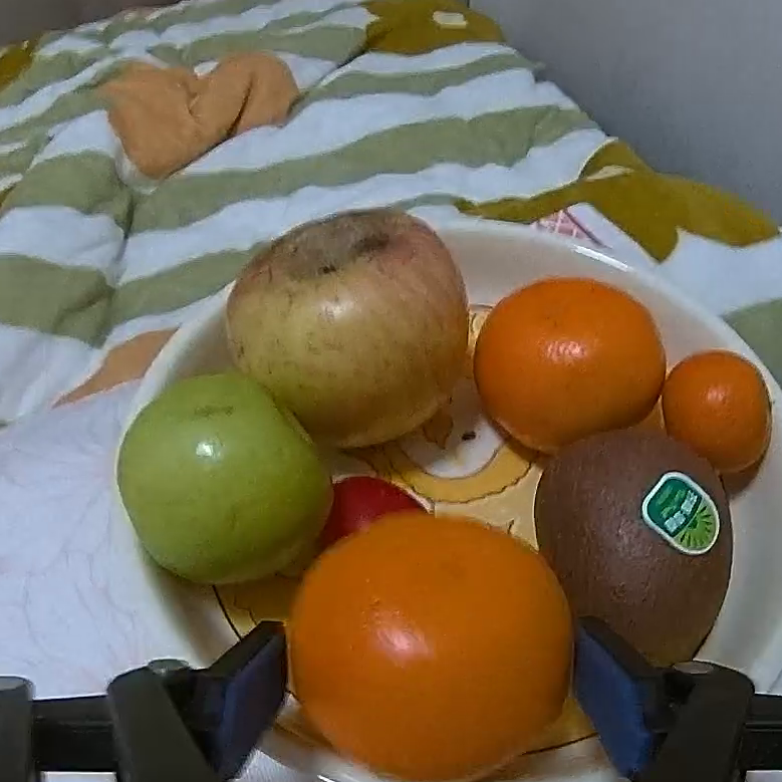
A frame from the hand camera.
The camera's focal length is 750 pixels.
Q1. If the small orange at pixel 570,362 is the target, which direction of camera turn would correct the aim, right or left?
A1. Right.

Q2. Would the lens need a longer focus distance for the large orange at pixel 431,629 than for the red cherry tomato at pixel 358,489?
A2. No.

Q3. If the arm carries something sideways from the red cherry tomato at pixel 358,489 to the small orange at pixel 570,362, which direction does it move across the picture, left or right?
A3. Right.

Q4. After turning the picture upside down, would the red cherry tomato at pixel 358,489 end up nearer the bottom edge than the large orange at pixel 431,629?
A4. Yes.

Q5. Cropping in from just one edge, from which edge, top or bottom, would the small orange at pixel 570,362 survive longer than the red cherry tomato at pixel 358,489?
A5. Bottom.

